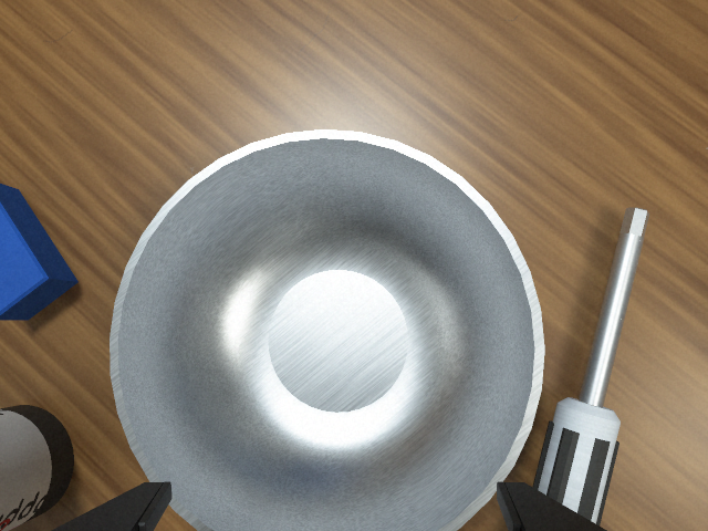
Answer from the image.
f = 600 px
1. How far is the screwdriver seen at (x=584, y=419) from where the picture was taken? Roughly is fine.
20 centimetres.
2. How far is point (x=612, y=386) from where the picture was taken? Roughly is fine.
22 centimetres.
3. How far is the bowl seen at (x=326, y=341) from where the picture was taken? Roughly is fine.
23 centimetres.
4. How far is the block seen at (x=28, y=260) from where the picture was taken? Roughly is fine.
23 centimetres.
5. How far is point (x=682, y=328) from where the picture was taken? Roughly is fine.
22 centimetres.
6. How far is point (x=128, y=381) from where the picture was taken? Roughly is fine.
20 centimetres.
